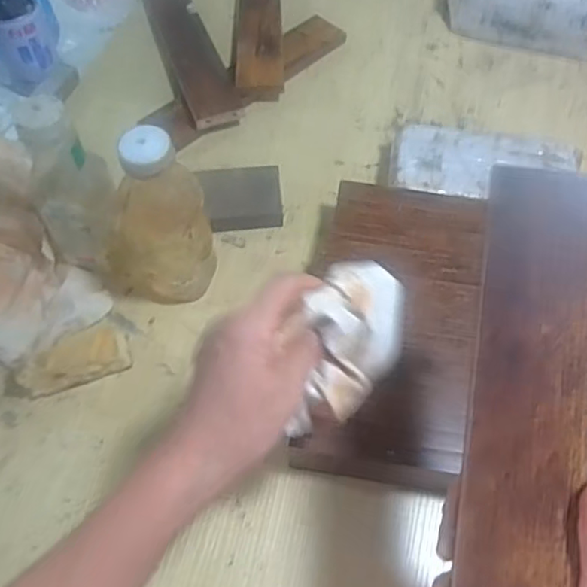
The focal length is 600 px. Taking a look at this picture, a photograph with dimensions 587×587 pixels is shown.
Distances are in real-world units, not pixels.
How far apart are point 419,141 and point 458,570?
0.47 metres

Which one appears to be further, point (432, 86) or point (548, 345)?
point (432, 86)

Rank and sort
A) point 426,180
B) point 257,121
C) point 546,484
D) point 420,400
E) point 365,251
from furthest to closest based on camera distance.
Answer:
point 257,121, point 426,180, point 365,251, point 420,400, point 546,484

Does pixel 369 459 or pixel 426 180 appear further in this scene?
pixel 426 180

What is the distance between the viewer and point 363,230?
23.12 inches

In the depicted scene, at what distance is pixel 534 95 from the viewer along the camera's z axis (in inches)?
30.24

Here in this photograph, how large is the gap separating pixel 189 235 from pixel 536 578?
1.160 ft

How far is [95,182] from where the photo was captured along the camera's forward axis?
0.56m

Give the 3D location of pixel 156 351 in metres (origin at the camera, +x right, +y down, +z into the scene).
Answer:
(-0.129, 0.052, 0.608)

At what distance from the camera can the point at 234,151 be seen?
718 millimetres

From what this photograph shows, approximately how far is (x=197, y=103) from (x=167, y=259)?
0.27 m

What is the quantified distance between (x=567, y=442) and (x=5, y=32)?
731 millimetres

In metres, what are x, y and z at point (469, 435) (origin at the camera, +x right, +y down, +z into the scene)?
(0.090, 0.071, 0.311)

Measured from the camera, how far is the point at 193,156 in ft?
2.31

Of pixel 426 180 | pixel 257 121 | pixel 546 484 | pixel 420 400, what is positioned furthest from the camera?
pixel 257 121

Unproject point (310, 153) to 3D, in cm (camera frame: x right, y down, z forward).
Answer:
(2.1, -17.3, 72.3)

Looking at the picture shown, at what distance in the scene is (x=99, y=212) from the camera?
573mm

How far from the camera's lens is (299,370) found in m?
0.36

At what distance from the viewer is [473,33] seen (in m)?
0.81

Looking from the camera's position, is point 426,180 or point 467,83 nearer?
point 426,180

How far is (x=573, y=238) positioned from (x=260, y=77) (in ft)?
1.75

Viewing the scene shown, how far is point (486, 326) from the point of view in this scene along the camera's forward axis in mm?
313

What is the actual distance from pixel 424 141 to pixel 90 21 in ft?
1.84
